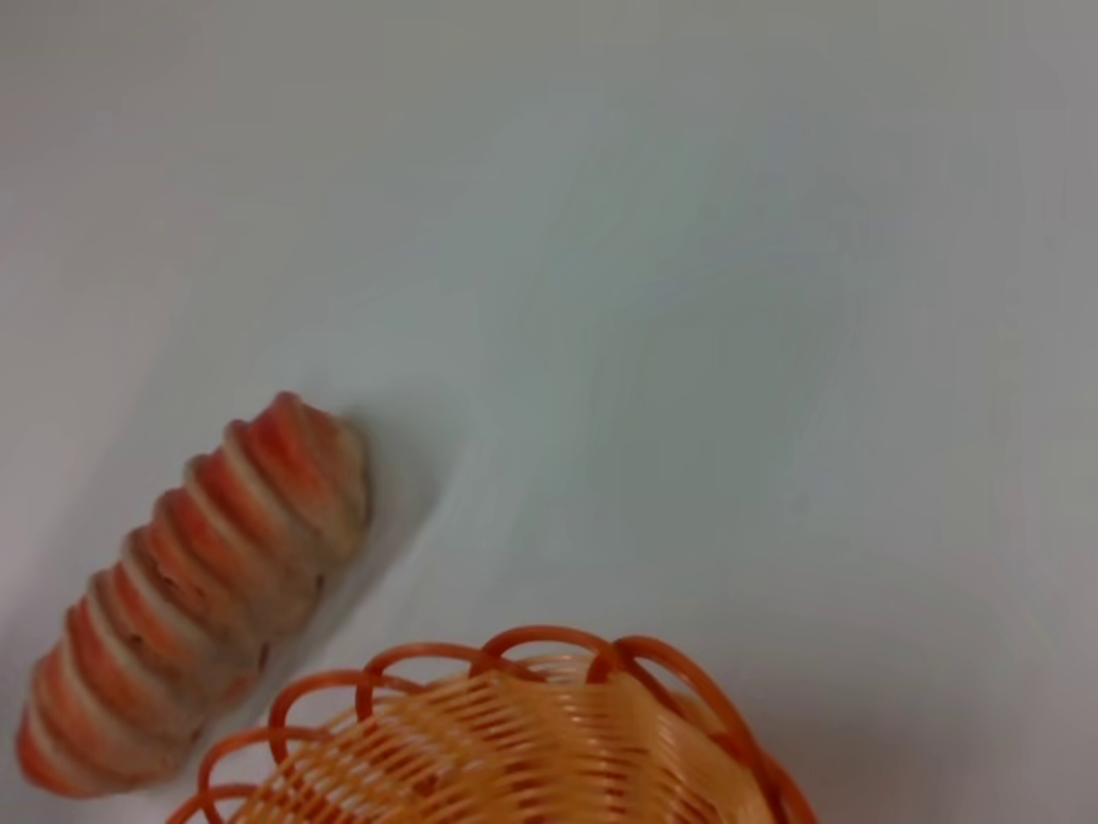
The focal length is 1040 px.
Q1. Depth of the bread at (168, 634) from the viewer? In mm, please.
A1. 313 mm.

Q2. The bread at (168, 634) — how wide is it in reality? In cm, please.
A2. 5.8 cm.

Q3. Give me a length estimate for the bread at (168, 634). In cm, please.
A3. 14.5 cm.

